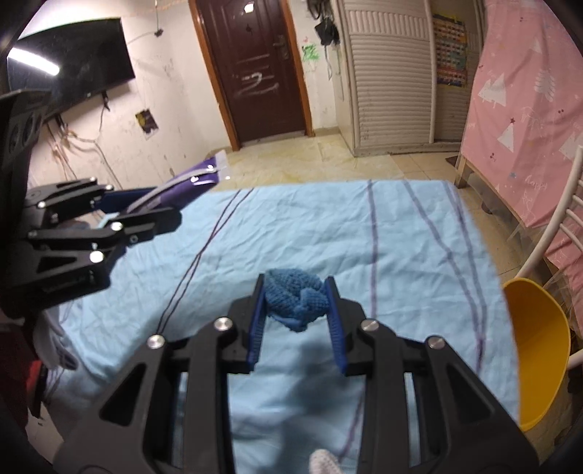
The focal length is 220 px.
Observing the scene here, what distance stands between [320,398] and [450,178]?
181.7cm

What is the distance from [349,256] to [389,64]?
1740 millimetres

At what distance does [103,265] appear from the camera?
3.59 inches

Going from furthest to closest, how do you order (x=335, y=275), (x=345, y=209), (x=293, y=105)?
(x=293, y=105)
(x=345, y=209)
(x=335, y=275)

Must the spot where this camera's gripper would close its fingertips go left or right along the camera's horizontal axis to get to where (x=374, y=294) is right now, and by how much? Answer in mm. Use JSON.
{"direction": "right", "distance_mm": 58}

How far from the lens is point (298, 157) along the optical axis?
195.5cm

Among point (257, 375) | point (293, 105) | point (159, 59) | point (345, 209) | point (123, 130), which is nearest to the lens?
point (257, 375)

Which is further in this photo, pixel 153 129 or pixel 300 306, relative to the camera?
pixel 153 129

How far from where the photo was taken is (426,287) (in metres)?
0.145

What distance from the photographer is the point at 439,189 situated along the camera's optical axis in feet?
0.720

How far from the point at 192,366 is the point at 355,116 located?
181.0 centimetres

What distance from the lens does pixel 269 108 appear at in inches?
81.54

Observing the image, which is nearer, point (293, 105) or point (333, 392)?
point (333, 392)

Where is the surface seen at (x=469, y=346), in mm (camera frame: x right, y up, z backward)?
(120, -81, -104)

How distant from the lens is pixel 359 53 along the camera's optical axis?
1.179 meters

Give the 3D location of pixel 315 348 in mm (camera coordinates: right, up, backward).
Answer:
(14, -79, -134)

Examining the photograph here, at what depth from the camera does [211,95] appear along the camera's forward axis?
1884mm

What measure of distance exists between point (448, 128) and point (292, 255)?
2194 mm

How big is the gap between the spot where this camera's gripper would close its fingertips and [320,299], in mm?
29

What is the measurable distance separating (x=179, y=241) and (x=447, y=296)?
270 millimetres

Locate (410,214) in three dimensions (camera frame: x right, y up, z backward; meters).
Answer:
(0.113, 0.015, -0.200)

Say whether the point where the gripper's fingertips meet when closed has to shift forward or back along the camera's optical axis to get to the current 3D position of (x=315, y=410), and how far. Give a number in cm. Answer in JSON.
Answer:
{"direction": "back", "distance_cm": 2.7}

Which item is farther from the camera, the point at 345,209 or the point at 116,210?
the point at 345,209

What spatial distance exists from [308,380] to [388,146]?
193.7cm

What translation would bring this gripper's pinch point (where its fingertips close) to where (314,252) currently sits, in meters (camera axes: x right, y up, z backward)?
(0.015, 0.017, -0.062)

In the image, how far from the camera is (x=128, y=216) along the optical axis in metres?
0.115

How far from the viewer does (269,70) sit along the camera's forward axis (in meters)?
1.785
